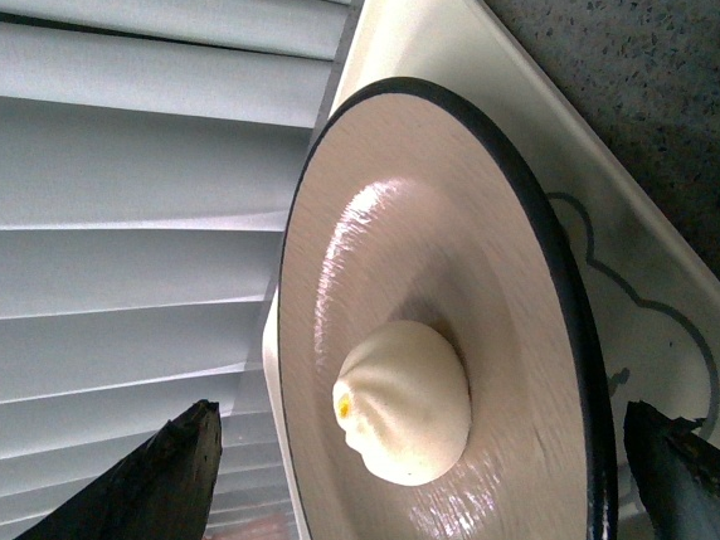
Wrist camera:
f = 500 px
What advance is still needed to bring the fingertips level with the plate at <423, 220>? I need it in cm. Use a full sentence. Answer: In the pointing direction, the distance still to close between the jaws and the plate at <423, 220> is 9.2 cm.
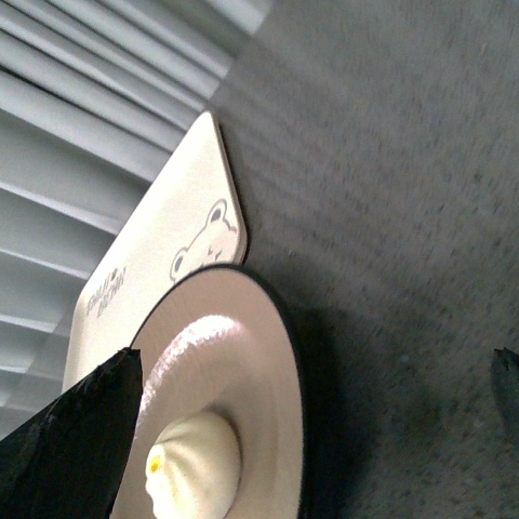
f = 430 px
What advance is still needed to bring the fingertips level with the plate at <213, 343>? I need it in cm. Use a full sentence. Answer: In the pointing direction, the distance still to close between the jaws and the plate at <213, 343> is 13.4 cm.
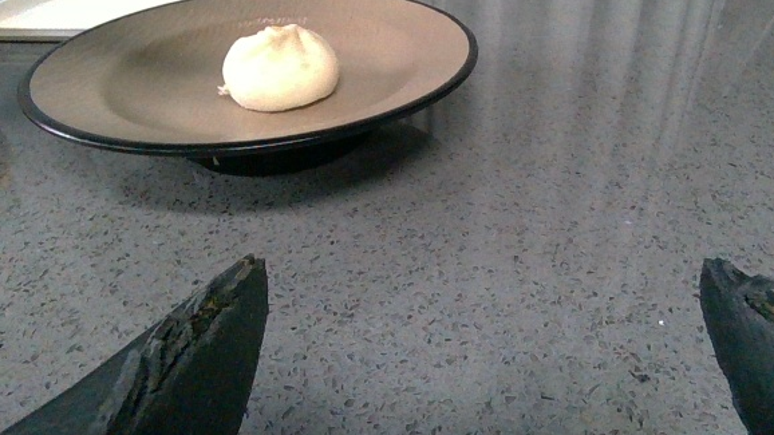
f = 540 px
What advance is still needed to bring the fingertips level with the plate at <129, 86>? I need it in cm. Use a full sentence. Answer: In the pointing direction, the distance still to close between the jaws and the plate at <129, 86> is 18.6 cm.
